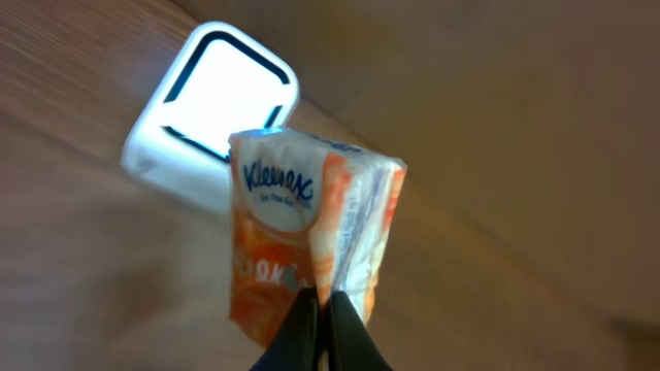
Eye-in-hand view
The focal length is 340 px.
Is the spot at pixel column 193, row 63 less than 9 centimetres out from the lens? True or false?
false

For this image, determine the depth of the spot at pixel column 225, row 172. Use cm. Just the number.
23.3

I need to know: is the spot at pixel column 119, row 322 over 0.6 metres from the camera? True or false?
false

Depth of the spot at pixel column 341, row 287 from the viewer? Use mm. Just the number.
94

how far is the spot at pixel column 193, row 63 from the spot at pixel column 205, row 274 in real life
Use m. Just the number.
0.162

